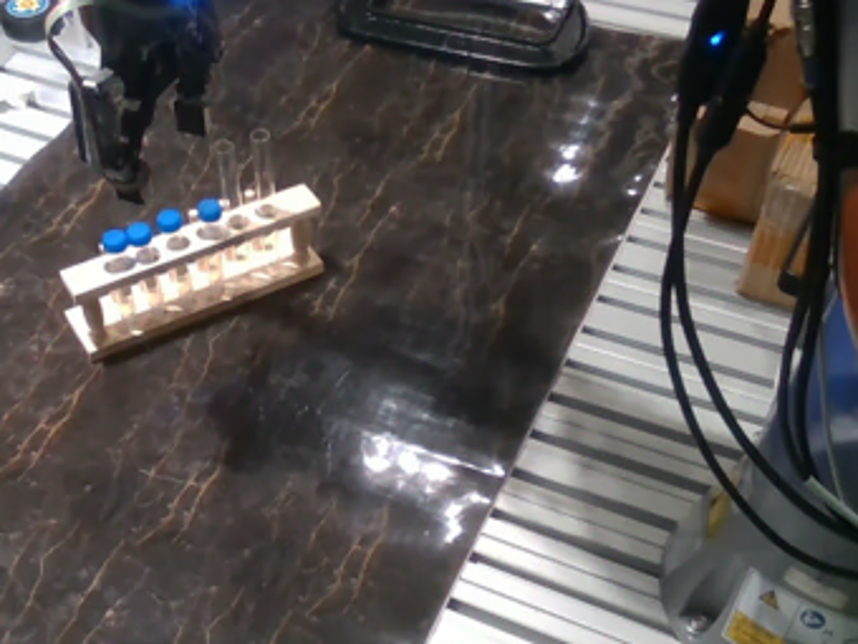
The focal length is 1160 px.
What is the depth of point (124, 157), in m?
0.768
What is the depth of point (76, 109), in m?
0.735
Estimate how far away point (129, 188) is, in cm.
79.5
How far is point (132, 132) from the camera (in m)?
0.765
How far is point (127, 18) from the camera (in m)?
0.712
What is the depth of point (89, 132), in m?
0.742
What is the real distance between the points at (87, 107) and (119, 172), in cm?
6.0
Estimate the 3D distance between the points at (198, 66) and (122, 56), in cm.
8.3
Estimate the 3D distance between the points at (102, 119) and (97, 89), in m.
0.019
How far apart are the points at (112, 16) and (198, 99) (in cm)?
13.3
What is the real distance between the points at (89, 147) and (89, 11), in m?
0.086
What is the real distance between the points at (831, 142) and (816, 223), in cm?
4.0
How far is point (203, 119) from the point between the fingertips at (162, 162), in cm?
4.6
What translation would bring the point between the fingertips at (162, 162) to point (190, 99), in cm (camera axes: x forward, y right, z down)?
0.5, 1.9, -4.7
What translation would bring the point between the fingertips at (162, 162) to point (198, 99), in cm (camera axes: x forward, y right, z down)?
0.1, 2.5, -4.6
